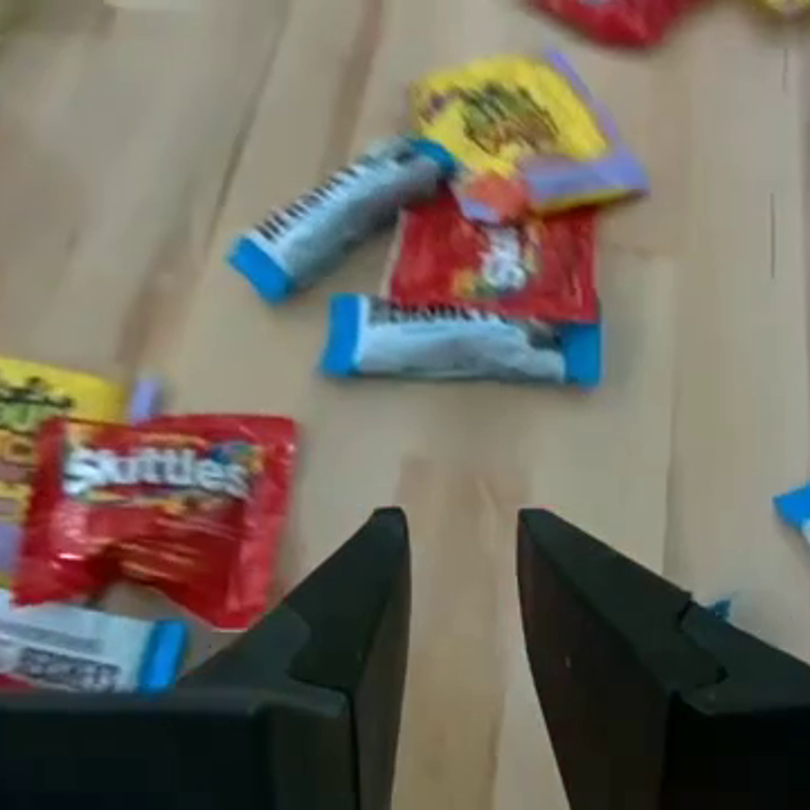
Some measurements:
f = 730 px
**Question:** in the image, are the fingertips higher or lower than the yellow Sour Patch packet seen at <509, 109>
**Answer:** Lower.

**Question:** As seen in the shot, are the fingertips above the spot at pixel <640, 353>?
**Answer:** No.

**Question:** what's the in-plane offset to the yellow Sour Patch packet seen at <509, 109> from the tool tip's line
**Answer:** 33 millimetres to the right and 70 millimetres up.

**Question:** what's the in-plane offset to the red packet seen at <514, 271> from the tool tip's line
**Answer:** 29 millimetres to the right and 15 millimetres up.

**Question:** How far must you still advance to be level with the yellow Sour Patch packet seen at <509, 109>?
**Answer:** About 214 millimetres.

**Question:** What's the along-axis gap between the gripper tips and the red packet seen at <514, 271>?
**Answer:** About 156 millimetres.

